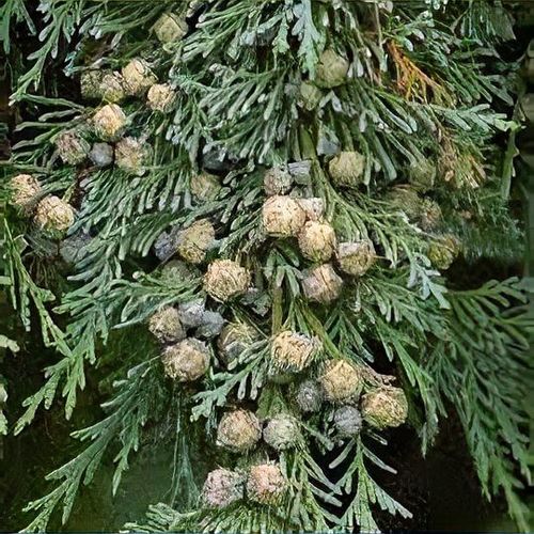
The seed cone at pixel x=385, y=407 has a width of 11 millimeters.
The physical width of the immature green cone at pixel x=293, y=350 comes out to 12 millimeters.
